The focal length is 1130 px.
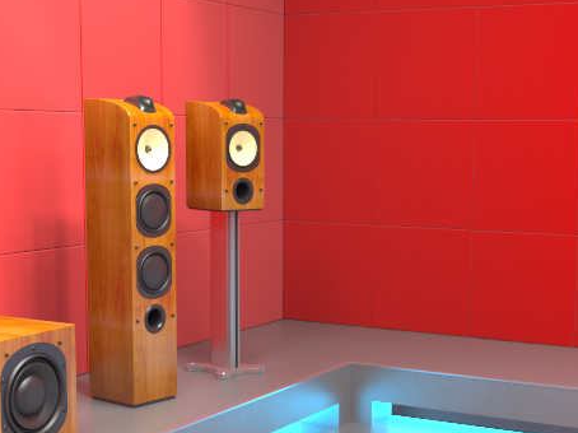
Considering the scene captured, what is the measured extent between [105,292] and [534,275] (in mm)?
2065

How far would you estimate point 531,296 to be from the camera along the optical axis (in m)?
5.03

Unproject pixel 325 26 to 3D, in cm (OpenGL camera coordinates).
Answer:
(18, 91, -547)

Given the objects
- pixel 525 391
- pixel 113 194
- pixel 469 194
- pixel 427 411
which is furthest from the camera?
pixel 469 194

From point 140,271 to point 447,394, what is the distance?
1.36 m

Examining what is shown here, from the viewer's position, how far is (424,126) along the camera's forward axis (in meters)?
5.24

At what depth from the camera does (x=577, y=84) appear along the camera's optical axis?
16.0 ft

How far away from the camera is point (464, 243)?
17.0 ft

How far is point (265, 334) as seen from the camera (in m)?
5.26

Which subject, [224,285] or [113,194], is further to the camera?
[224,285]

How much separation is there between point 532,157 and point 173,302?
1.90 m

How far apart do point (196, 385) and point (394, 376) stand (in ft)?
2.73

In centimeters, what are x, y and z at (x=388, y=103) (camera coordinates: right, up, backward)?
(47, 53, -533)

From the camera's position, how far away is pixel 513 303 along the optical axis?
5071 mm

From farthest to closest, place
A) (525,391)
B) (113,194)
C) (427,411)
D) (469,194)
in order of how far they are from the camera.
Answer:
(469,194) → (427,411) → (525,391) → (113,194)

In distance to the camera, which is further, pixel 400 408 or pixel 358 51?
pixel 358 51

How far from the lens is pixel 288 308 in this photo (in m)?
5.67

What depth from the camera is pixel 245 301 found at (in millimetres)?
5372

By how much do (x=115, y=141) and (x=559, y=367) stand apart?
79.2 inches

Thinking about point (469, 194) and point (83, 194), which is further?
point (469, 194)

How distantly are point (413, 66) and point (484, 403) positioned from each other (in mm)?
1705

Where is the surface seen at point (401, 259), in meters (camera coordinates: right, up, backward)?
(0.54, -0.20, -5.34)

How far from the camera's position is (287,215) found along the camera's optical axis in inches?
222
